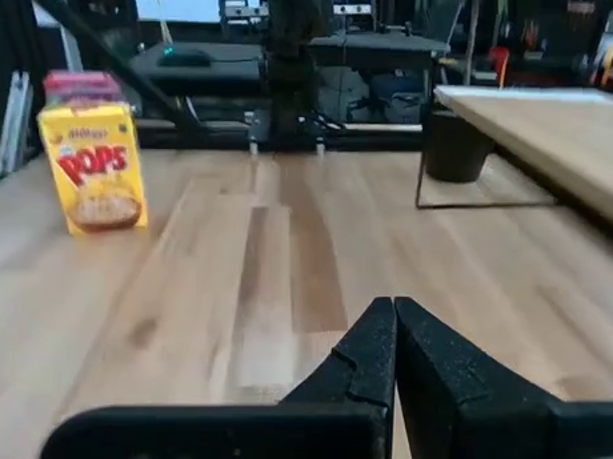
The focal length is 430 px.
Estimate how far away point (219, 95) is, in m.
1.005
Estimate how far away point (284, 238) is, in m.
0.457
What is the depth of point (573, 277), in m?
0.425
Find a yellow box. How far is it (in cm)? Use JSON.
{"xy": [88, 132], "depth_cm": 39.7}
